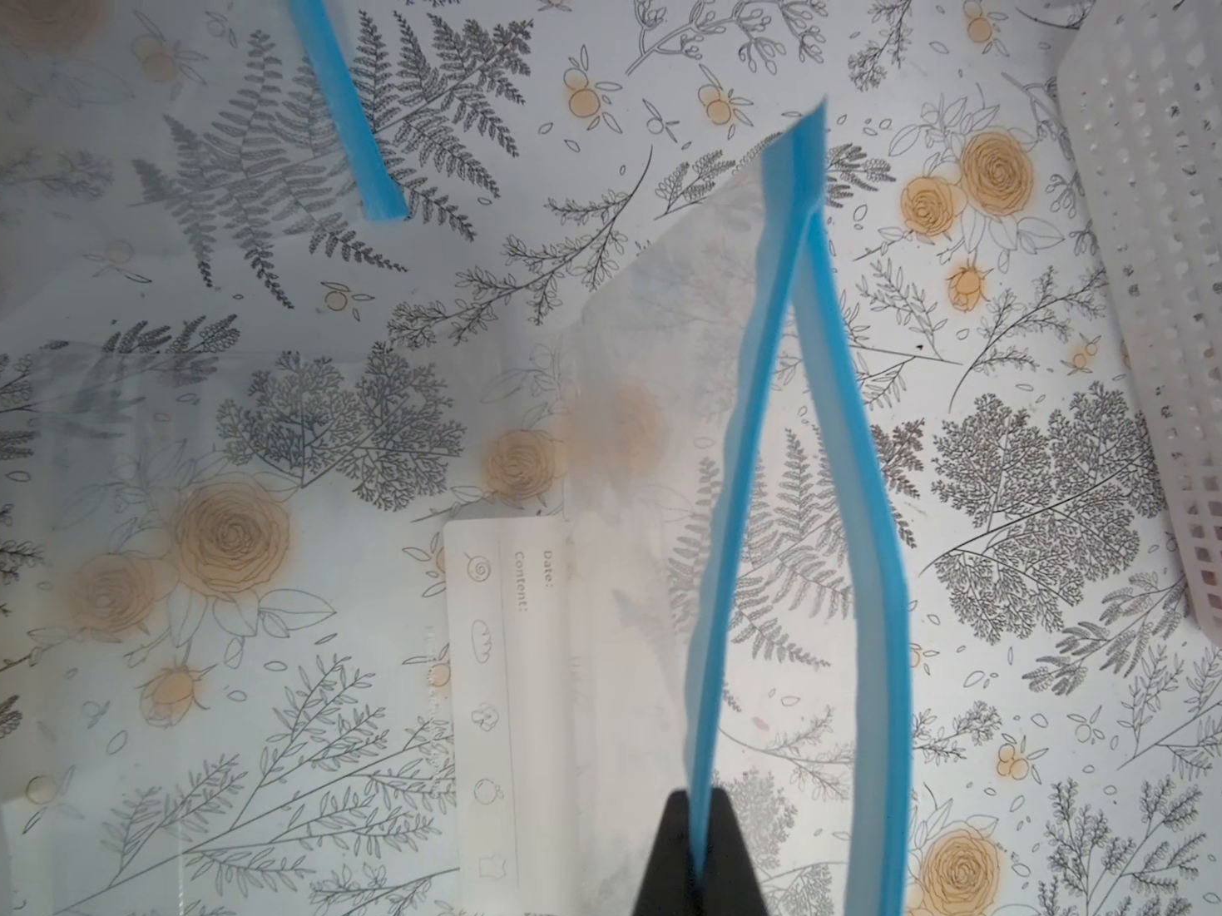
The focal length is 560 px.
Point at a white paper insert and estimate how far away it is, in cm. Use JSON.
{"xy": [507, 556], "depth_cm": 22.1}
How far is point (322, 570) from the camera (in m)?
0.209
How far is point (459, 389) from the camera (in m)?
0.220
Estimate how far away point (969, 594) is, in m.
0.254
